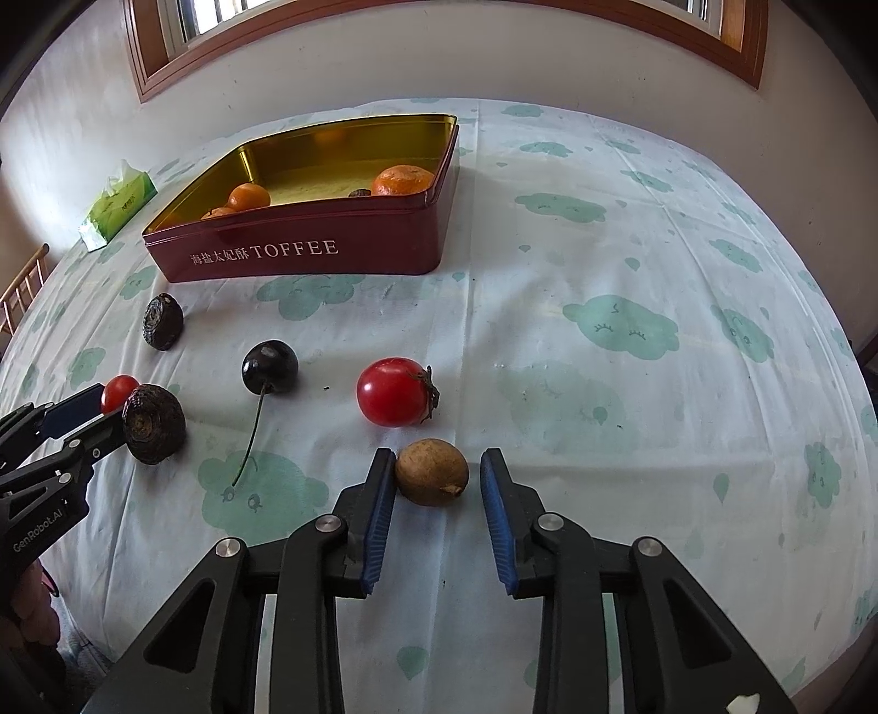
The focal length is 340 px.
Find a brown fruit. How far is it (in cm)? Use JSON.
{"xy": [431, 470], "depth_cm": 10.9}
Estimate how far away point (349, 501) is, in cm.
9.1
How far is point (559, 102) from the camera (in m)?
0.48
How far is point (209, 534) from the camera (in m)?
0.11
